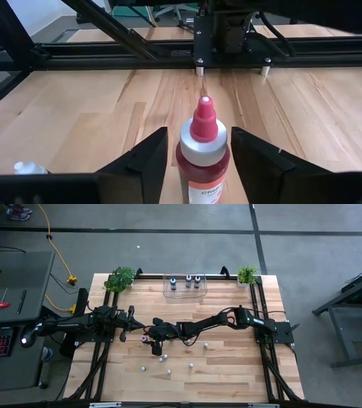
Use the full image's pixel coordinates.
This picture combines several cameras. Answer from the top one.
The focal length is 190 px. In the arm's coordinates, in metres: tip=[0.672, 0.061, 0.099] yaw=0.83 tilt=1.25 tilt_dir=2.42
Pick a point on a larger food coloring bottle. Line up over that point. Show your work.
Larger food coloring bottle: at (202, 161)
Where the gripper would land: (202, 134)
Offset right in the image: about -0.001 m
Offset up in the image: about -0.013 m
Image right, in the arm's axes = (cos(yaw), sin(yaw)) = (cos(0.83), sin(0.83)) = (0.675, 0.738)
Image up, in the arm's axes = (-sin(yaw), cos(yaw)) = (-0.738, 0.675)
Move = offset right * image right + offset up * image up = -0.001 * (0.675, 0.738) + (-0.013) * (-0.738, 0.675) = (0.009, -0.010) m
New position = tip + move = (0.672, 0.061) + (0.009, -0.010) = (0.681, 0.051) m
Distance to move = sqrt(0.009^2 + (-0.010)^2) = 0.013 m
Lined up to begin with (within 0.02 m)? 0.013 < 0.02, so yes
